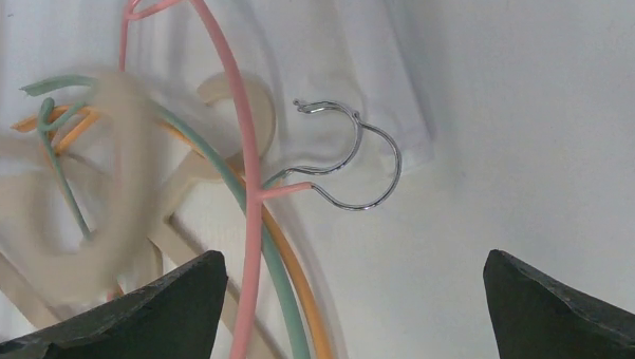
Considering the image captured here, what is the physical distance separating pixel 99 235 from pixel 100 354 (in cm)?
28.7

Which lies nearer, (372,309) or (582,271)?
(582,271)

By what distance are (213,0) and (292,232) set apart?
0.653ft

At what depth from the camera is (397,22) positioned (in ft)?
1.000

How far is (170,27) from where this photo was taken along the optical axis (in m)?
0.377

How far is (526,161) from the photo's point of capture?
25.1cm

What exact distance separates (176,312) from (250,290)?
157 millimetres

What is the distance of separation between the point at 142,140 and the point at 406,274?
0.219 m

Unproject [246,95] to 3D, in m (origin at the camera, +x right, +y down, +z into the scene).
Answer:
(-0.049, -0.059, 0.330)

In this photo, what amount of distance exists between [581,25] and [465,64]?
7.0cm

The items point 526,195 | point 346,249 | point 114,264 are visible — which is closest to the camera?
point 526,195

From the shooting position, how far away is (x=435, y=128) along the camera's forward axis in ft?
0.904

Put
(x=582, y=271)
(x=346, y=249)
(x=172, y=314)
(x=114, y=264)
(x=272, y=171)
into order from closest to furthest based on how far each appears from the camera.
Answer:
1. (x=172, y=314)
2. (x=582, y=271)
3. (x=346, y=249)
4. (x=272, y=171)
5. (x=114, y=264)

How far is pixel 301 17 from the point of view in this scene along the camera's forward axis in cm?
33.5

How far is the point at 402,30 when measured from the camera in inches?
11.91

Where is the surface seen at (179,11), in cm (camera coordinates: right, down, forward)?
(-10.8, -13.2, 37.8)

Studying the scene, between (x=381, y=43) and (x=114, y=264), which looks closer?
(x=381, y=43)

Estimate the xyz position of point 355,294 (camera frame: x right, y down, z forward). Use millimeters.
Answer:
(23, 68, 265)

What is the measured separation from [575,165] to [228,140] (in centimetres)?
22.2

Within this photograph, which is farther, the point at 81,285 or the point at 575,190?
the point at 81,285

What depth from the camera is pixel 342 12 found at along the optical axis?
30.1 cm

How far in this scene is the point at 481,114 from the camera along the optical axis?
0.268 meters

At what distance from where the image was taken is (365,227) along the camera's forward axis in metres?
0.274
